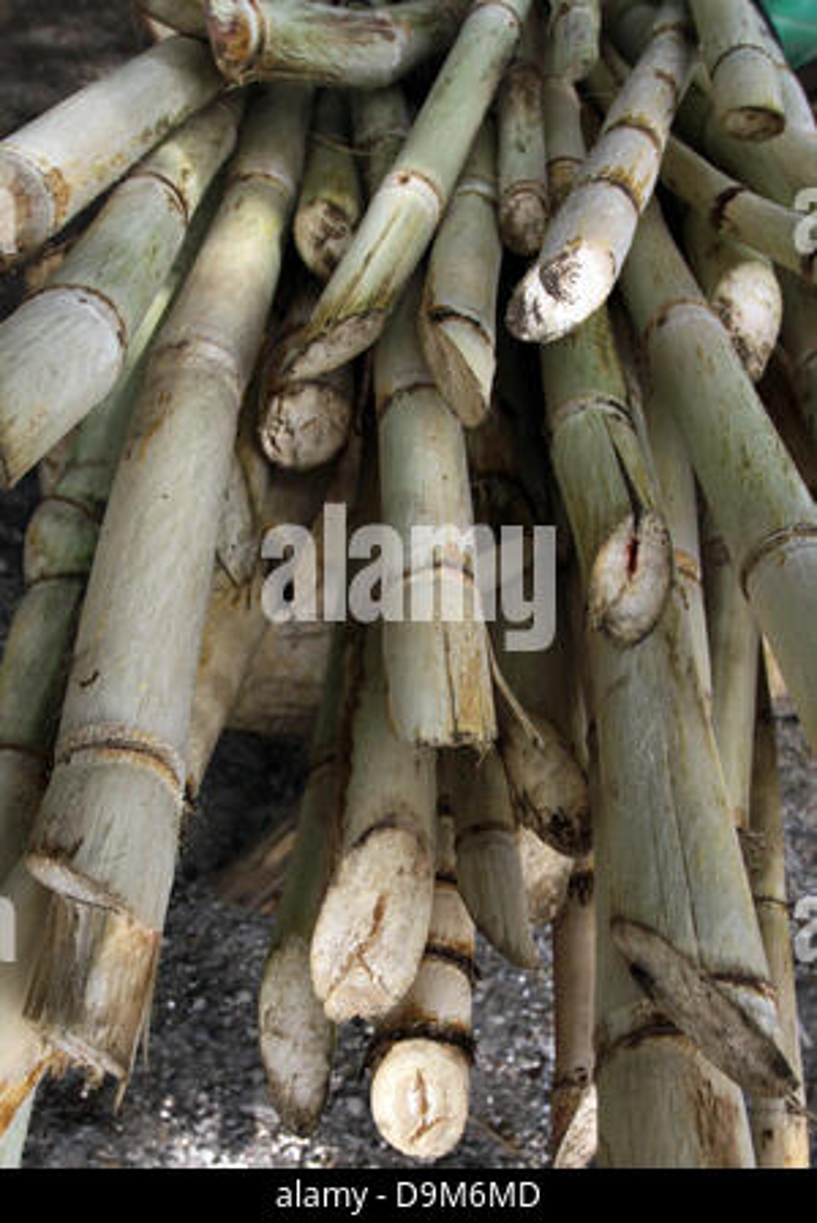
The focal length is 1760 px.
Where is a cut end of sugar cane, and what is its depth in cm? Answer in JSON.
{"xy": [295, 1039], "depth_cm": 67.2}
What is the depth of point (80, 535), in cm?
72.2
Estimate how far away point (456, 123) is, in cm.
76.7
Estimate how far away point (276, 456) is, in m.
0.745
